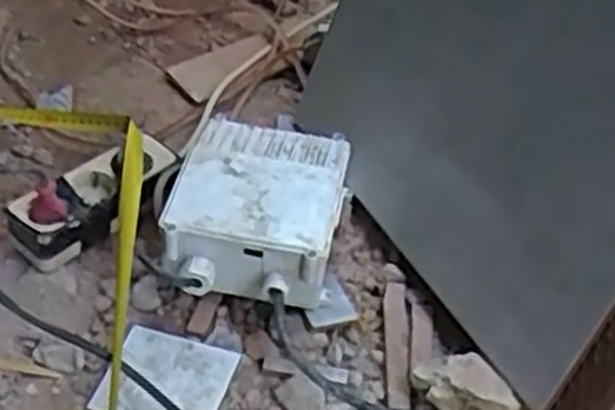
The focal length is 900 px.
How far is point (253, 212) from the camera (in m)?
0.713
